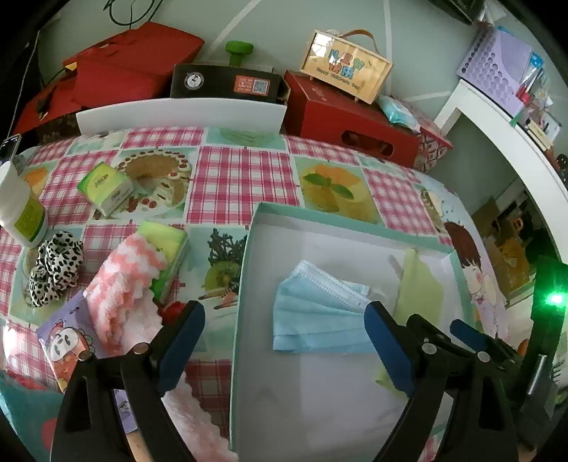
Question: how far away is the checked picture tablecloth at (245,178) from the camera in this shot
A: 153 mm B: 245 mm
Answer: B

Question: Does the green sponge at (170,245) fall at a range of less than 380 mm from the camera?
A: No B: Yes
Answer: B

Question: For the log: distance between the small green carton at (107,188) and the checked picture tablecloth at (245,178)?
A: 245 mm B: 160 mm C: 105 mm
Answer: B

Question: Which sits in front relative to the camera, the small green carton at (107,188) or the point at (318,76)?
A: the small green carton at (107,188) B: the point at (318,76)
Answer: A

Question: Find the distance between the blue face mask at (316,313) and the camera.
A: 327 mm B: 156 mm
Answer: B

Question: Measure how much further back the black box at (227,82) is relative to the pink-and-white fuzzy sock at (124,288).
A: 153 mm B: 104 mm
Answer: A

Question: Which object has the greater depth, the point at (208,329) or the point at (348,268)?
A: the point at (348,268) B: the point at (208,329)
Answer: A

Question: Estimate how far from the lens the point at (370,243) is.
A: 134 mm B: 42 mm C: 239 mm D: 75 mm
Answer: C

